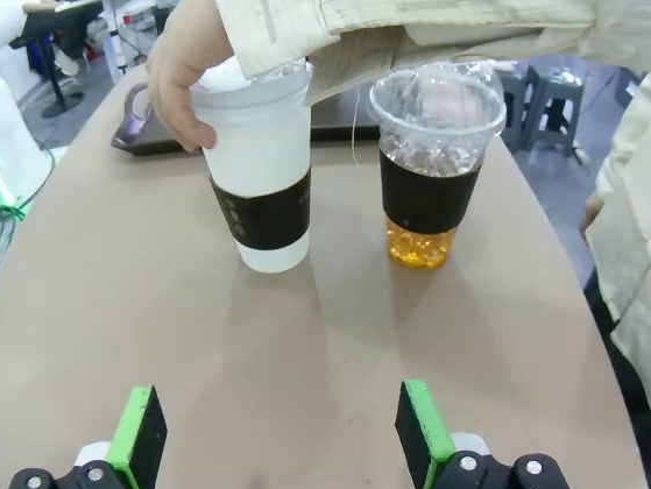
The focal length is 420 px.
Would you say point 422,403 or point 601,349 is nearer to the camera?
point 422,403

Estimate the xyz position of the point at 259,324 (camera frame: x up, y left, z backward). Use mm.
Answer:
(-61, 51, -319)

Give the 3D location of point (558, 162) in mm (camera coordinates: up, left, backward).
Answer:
(422, -1166, -1871)

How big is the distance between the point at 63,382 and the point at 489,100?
37.5 cm

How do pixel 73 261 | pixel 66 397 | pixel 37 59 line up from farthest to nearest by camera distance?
1. pixel 37 59
2. pixel 73 261
3. pixel 66 397

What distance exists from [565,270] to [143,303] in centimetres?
37.8

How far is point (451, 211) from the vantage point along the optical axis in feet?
0.959

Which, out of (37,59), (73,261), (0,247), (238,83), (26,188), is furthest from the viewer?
(37,59)

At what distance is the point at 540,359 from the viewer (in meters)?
0.286

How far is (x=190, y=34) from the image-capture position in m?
0.180

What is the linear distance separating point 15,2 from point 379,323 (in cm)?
78.8

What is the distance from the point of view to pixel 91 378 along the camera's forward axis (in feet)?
0.937

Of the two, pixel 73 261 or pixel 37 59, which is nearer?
pixel 73 261

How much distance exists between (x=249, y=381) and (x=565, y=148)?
7.095 feet

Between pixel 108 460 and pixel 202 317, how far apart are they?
0.245m

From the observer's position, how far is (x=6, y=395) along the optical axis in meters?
0.270

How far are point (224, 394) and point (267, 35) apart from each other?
0.231 metres

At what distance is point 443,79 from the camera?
235 mm

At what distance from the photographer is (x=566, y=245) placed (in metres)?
1.484

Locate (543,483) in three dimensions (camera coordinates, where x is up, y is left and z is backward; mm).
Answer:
(-51, -47, -72)

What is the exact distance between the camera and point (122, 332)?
1.037ft

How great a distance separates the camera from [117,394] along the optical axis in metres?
0.277

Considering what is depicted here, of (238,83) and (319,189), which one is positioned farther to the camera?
(319,189)
